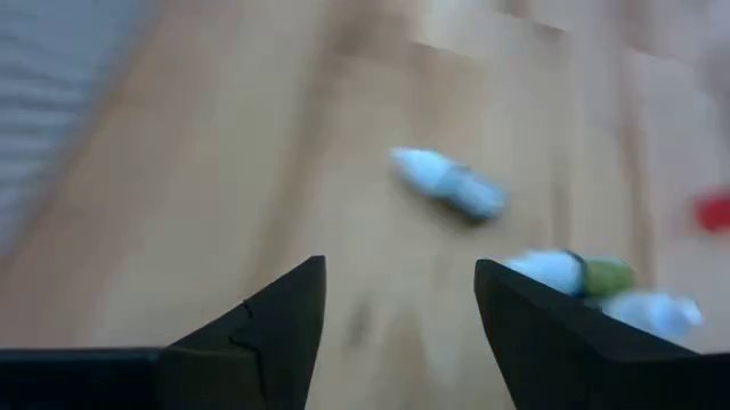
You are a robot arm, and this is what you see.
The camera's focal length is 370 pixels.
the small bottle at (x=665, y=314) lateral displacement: right: 84 millimeters
